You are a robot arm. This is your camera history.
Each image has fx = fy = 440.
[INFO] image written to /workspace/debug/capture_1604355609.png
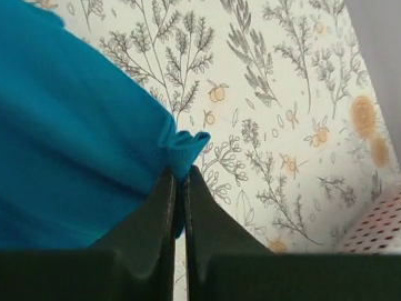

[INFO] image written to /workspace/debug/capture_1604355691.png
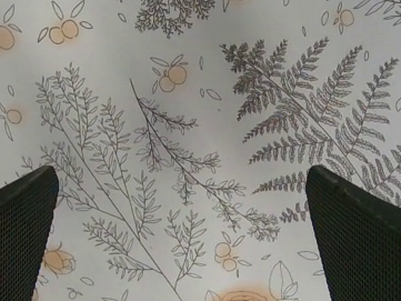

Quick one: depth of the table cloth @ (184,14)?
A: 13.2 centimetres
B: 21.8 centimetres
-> B
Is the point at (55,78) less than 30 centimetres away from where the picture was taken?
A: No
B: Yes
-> B
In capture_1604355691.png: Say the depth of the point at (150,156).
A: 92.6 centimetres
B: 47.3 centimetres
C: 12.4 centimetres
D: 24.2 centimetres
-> D
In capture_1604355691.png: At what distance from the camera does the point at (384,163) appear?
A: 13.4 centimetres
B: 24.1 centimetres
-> B
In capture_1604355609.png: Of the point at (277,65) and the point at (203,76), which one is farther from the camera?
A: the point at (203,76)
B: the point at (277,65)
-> B
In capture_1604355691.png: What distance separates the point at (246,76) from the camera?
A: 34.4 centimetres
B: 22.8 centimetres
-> B
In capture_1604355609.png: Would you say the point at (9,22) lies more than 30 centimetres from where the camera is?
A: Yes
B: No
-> B
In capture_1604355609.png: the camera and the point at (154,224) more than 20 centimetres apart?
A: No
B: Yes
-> A
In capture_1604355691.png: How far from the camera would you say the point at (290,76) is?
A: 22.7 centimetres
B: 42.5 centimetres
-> A
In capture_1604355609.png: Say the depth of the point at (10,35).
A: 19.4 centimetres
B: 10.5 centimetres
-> A
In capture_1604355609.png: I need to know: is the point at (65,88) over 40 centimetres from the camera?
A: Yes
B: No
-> B
